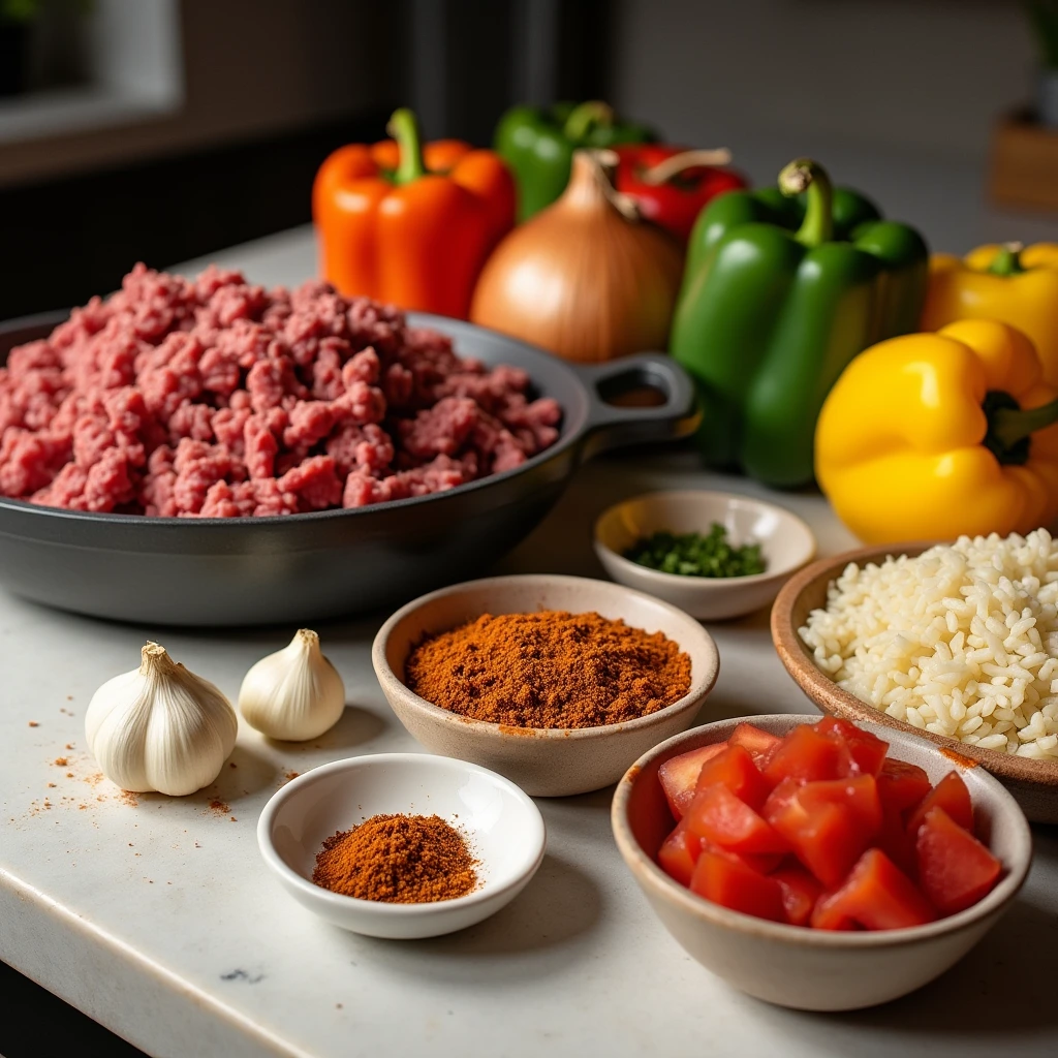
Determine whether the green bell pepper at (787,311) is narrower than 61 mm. no
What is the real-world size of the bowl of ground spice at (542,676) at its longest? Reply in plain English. Somewhere around 107 mm.
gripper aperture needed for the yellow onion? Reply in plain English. That'd be about 90 mm.
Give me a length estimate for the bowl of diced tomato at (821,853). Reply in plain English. Around 107 mm long.
